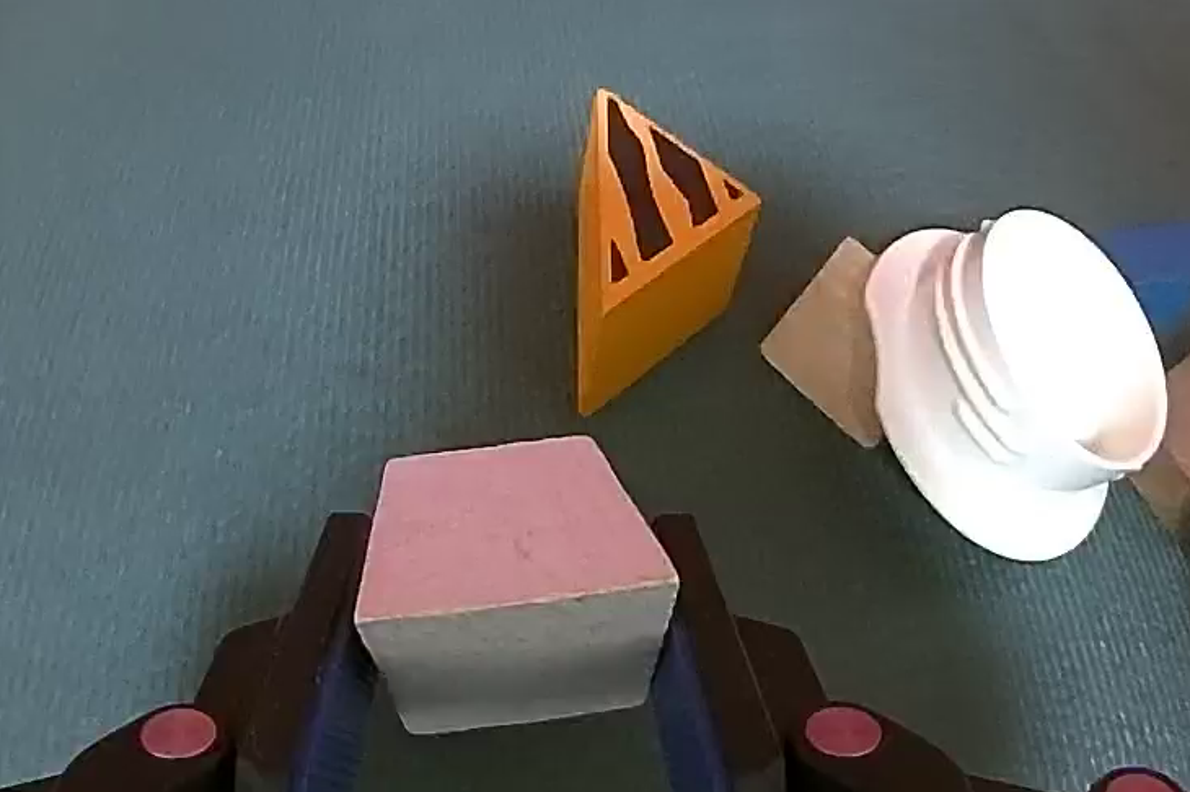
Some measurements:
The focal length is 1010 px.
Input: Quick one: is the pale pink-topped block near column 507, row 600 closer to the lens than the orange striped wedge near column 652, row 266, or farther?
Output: closer
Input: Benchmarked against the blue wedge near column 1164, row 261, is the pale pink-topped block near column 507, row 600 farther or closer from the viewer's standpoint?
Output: closer
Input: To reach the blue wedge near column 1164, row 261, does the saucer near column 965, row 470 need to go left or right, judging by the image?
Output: right
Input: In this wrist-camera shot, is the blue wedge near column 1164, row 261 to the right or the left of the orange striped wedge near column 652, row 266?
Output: right
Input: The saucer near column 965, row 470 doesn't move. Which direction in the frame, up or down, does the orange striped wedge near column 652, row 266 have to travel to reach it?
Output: down
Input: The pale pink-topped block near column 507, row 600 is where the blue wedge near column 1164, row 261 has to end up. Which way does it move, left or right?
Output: left
